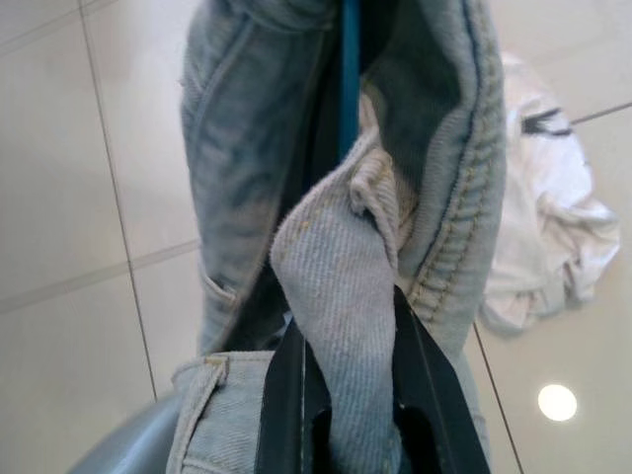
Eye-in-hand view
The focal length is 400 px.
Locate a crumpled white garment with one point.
column 537, row 237

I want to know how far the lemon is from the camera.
I can't spot any lemon.

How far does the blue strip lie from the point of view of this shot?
Roughly 11.0 centimeters from the viewpoint.

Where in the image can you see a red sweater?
I don't see any red sweater in this image.

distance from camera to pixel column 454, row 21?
Depth: 8.1 centimeters.

